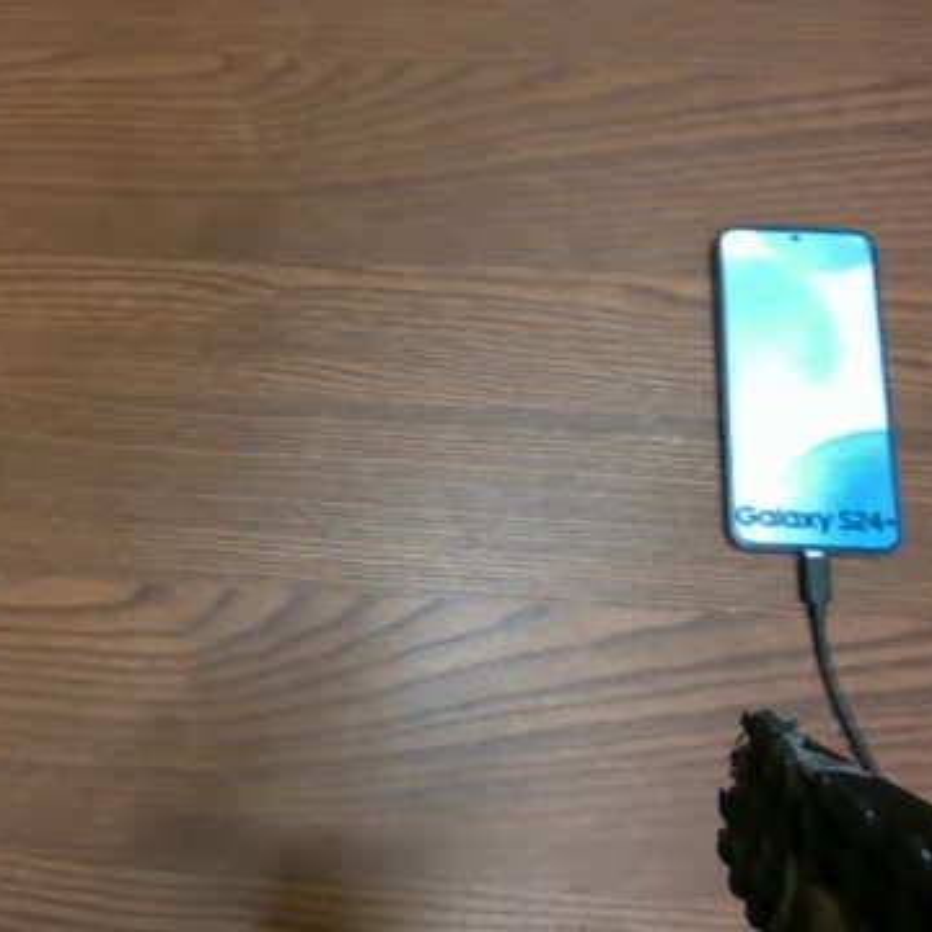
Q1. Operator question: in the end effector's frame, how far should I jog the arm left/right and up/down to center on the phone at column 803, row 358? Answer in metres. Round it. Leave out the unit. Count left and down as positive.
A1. (-0.22, 0.05)

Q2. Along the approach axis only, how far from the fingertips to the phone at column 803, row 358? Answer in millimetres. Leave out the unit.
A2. 305

